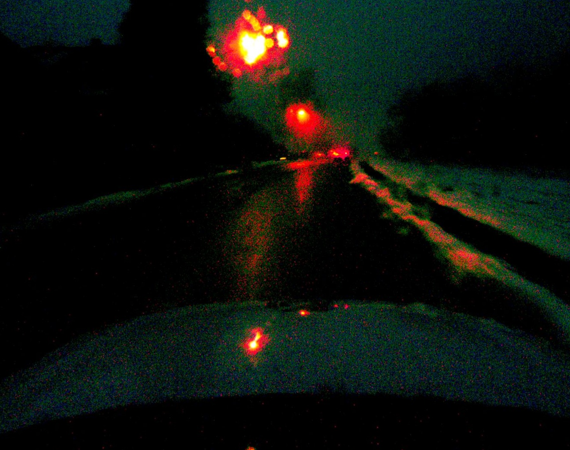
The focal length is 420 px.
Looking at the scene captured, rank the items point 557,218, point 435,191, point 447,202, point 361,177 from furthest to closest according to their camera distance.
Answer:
1. point 361,177
2. point 435,191
3. point 447,202
4. point 557,218

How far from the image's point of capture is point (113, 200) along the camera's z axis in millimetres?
11235

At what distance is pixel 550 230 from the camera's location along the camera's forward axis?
582 cm

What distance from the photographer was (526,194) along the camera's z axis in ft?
35.0

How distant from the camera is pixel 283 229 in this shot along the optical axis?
7.55 m

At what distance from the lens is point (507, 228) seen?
636 cm

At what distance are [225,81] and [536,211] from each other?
30854 mm

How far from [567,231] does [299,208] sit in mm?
5350

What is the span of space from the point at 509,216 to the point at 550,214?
1.97 feet

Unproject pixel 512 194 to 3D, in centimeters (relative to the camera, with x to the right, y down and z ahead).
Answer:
(547, -70, 997)

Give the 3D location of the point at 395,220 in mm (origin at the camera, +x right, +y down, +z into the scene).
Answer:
(2012, -90, 7675)

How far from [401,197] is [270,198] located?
362 cm

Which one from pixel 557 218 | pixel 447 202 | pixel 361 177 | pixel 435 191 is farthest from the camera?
pixel 361 177

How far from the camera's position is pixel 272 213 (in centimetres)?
928

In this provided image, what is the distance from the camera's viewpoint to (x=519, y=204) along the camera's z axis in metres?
8.44

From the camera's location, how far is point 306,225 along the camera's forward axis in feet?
25.4

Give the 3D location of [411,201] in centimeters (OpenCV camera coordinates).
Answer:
(286, -51, 946)

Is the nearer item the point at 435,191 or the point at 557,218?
the point at 557,218

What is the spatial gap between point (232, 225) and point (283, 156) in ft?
140

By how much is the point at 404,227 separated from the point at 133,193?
8492 millimetres

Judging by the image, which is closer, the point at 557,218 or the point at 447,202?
the point at 557,218

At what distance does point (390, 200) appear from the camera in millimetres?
9510
